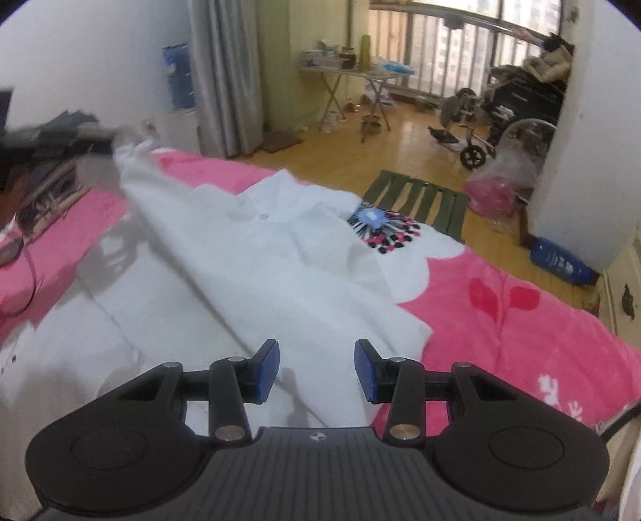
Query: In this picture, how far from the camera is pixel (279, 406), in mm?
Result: 211 millimetres
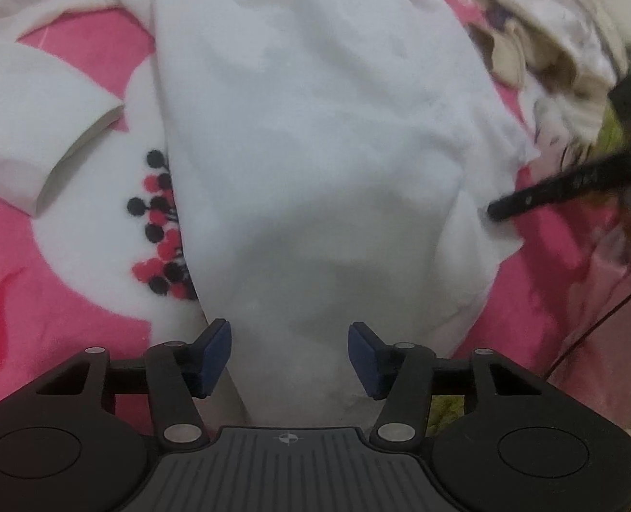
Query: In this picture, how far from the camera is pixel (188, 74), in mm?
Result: 163 millimetres
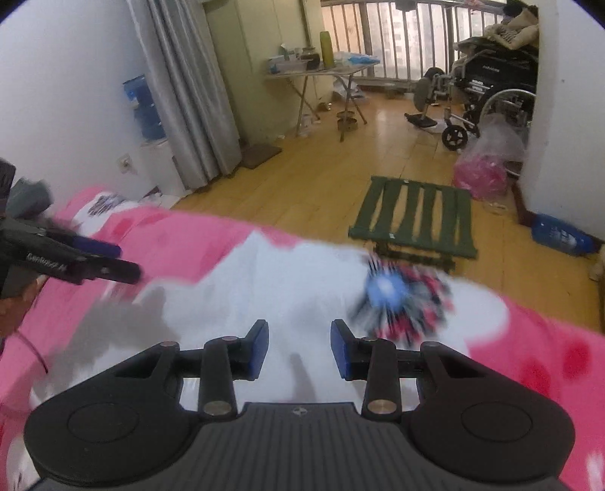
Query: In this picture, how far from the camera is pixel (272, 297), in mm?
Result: 248 millimetres
